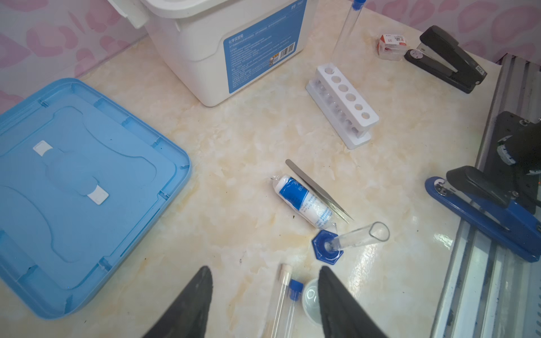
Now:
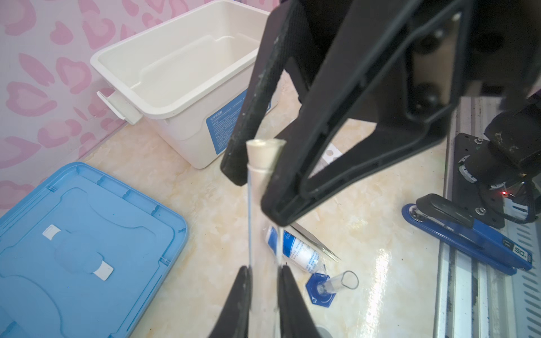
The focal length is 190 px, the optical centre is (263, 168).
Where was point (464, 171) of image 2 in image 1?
[503, 152]
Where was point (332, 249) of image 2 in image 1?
[346, 209]
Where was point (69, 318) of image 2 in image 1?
[60, 235]
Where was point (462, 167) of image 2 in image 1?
[502, 147]
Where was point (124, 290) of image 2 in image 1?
[119, 217]
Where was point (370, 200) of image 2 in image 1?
[392, 167]
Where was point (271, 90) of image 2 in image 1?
moved
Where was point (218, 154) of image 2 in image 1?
[231, 93]
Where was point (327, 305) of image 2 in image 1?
[332, 262]
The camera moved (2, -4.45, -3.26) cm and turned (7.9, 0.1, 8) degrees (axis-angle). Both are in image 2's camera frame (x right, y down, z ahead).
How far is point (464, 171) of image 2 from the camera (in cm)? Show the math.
In image 1: (503, 152)
Lens distortion: small
With the camera's turn undone = (503, 152) rotated by (-7.9, -0.1, -8) degrees = (496, 145)
Disparity in x = 496 - 464 = 32 px
Pixels from centre = 496 - 263 = 233 px
Depth = (focal length × move right - pixels from centre × move ahead) / disparity = (190 × 2 - 233 × (-3.26)) / 32 = (380 - (-759.58)) / 32 = 1139.58 / 32 = 35.6 cm
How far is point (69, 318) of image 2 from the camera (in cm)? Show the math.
In image 1: (60, 235)
Lens distortion: small, but non-square pixels can throw off triangulation
Depth ≈ 27.3 cm
